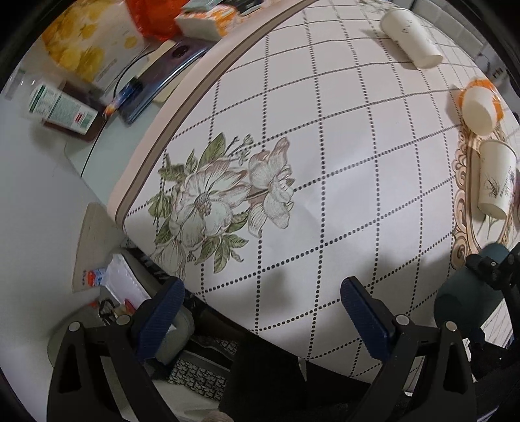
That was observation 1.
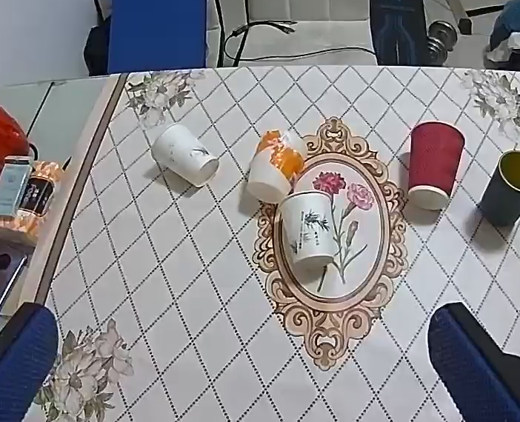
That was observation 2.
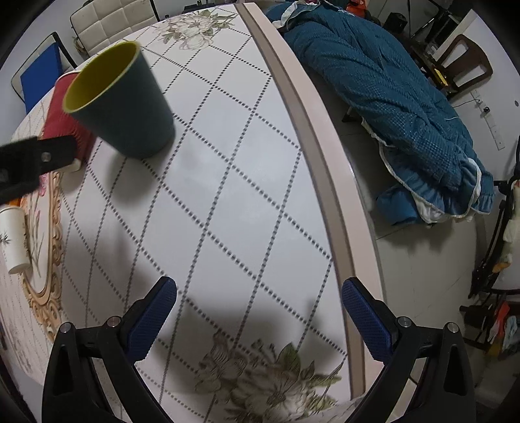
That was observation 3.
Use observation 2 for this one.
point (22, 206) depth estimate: 0.645 m.
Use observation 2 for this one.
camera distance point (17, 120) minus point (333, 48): -0.475 m.
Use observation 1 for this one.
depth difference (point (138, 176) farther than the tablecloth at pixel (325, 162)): 0.029 m.
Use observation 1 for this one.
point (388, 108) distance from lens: 0.166 m.
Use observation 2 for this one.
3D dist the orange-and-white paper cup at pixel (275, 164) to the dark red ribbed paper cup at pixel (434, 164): 0.226 m.
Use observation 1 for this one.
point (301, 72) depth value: 0.180 m.
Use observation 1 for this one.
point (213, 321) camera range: 0.736 m.
